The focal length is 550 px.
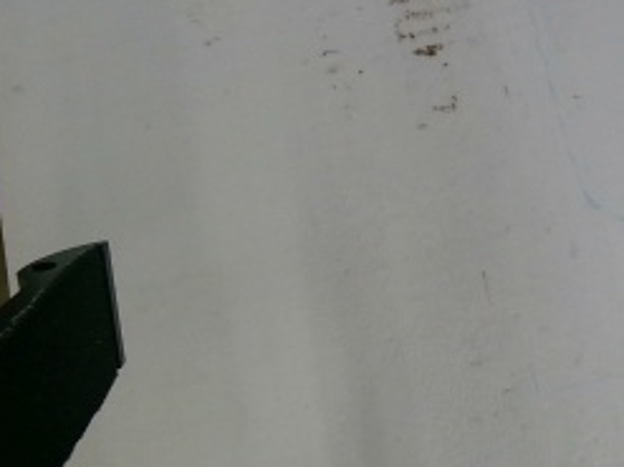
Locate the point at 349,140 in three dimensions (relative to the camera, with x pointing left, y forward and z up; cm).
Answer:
(-2.0, 29.2, 5.0)

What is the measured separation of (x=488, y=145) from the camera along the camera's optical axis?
0.961 ft

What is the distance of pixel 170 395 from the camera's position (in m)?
0.271

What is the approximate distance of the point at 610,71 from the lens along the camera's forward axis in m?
0.300

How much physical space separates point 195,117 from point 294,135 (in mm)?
53

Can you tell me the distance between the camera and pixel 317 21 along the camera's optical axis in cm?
30.1

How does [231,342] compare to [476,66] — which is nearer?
[231,342]

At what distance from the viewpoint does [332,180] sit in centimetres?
28.8

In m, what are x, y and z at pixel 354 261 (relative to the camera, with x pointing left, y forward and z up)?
(-0.022, 0.282, -0.014)

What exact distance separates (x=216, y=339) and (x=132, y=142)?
0.368 ft

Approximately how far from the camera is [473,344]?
0.277 metres

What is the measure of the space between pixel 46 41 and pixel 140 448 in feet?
0.720

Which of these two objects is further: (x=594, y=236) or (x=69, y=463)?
(x=594, y=236)

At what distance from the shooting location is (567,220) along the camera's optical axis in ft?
0.943

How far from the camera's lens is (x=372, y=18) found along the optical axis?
0.302 metres

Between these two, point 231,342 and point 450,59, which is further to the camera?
point 450,59

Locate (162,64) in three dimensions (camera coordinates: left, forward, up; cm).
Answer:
(8.1, 29.6, 9.2)

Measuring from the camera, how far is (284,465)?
266 mm

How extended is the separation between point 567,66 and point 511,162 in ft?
0.214

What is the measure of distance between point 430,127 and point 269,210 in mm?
97

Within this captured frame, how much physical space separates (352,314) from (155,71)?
16.7cm
